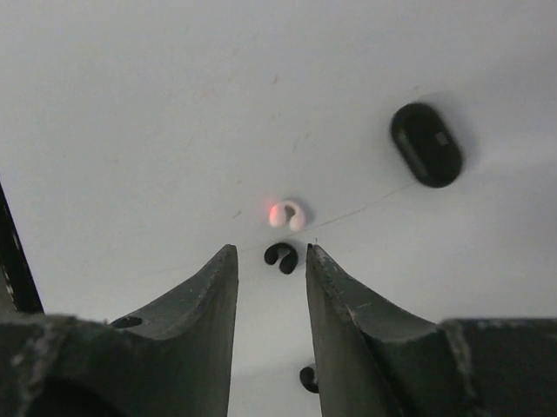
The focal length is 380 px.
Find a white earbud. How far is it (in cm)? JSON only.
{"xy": [278, 217], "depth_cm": 29.7}
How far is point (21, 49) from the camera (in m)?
0.297
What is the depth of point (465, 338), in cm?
3.4
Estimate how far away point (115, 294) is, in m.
0.313
